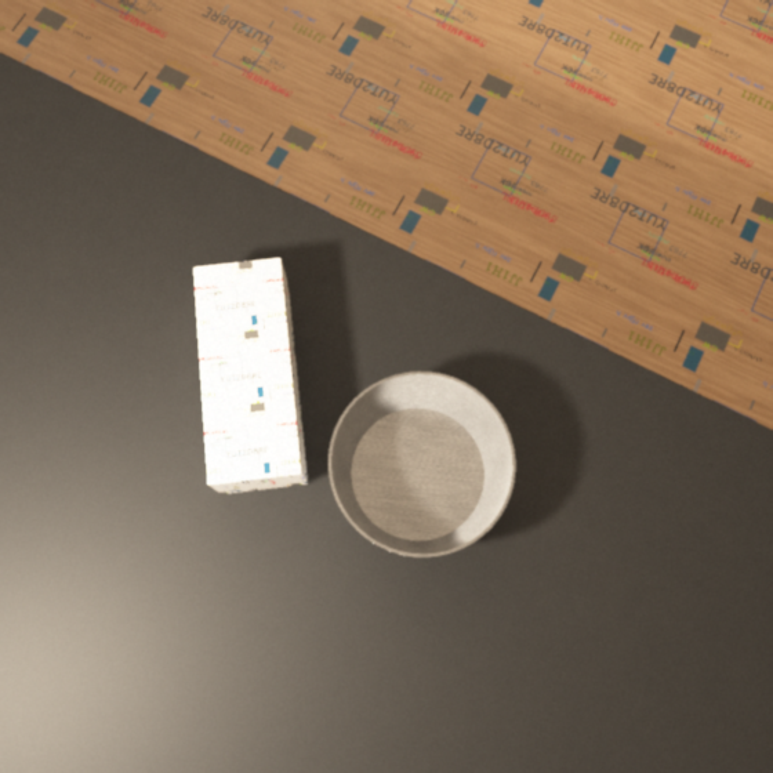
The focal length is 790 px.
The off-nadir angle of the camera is 15°.
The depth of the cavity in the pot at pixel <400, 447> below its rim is 6.2 cm.
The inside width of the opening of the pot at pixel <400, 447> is 15.0 cm.
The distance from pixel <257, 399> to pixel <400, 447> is 14.0 cm.
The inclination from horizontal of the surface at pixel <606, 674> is 0°.
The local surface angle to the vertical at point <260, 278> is 90°.
